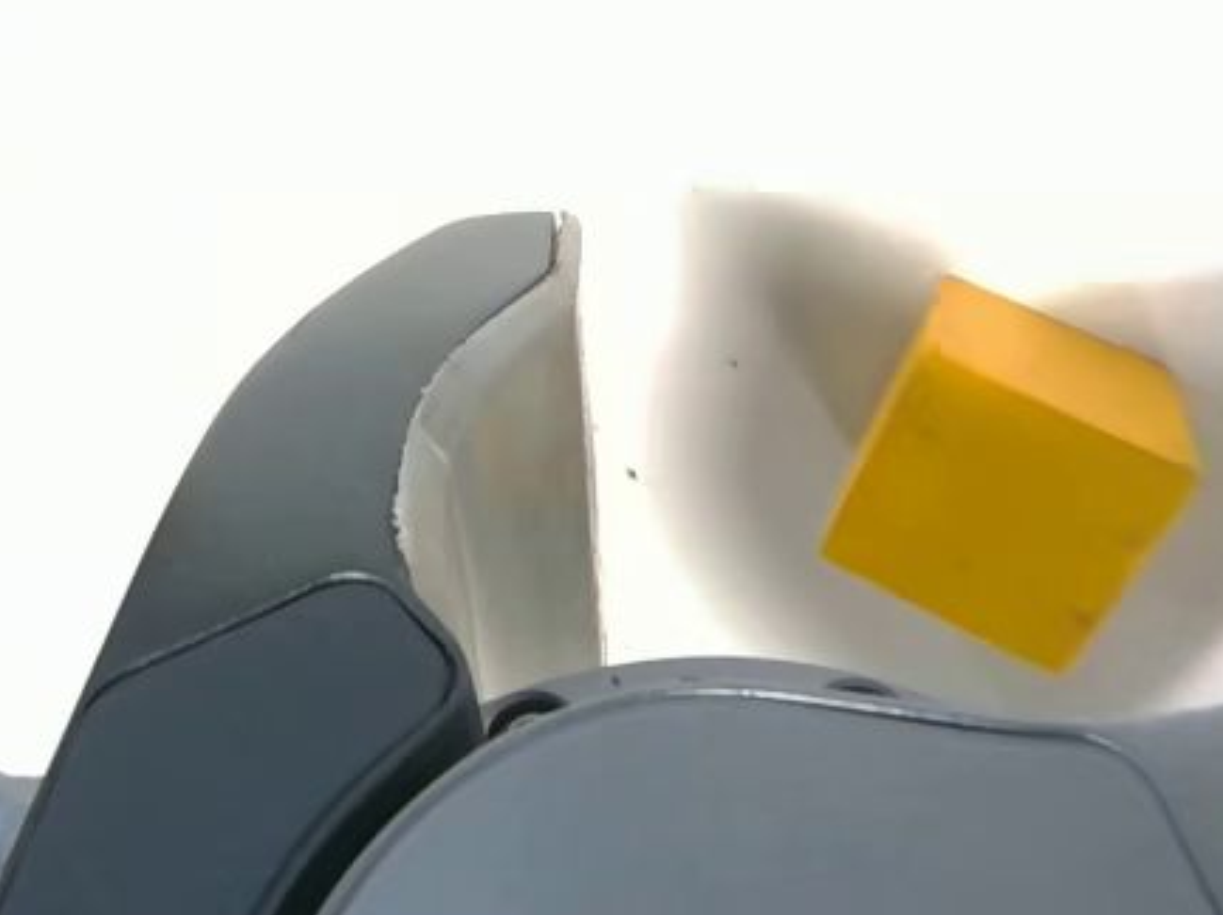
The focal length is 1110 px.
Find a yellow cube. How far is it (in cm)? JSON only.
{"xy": [1009, 470], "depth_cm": 15.3}
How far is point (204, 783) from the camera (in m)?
0.063
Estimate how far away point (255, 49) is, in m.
0.226
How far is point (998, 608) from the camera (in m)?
0.160
